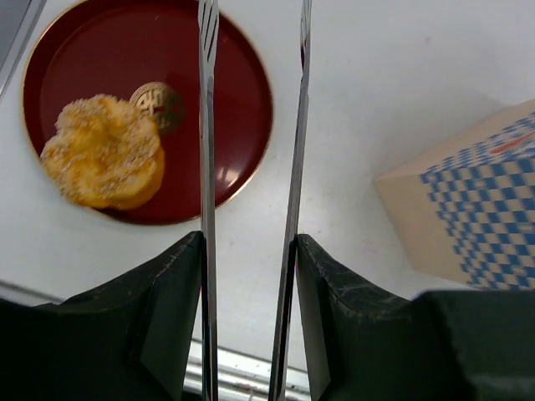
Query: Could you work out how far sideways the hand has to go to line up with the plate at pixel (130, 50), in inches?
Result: 6.5 to the left
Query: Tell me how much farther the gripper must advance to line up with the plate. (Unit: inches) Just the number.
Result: 13.3
